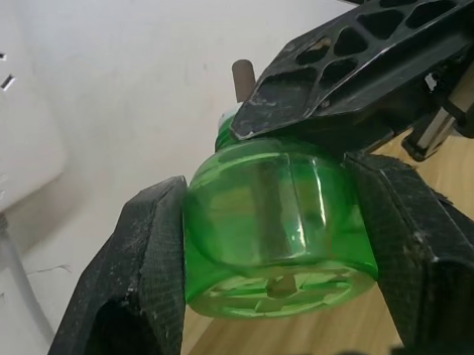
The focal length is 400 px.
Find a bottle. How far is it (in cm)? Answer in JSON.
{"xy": [275, 242], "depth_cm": 8.5}
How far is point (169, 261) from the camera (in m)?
0.08
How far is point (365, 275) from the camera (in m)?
0.09
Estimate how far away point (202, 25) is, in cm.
39.3
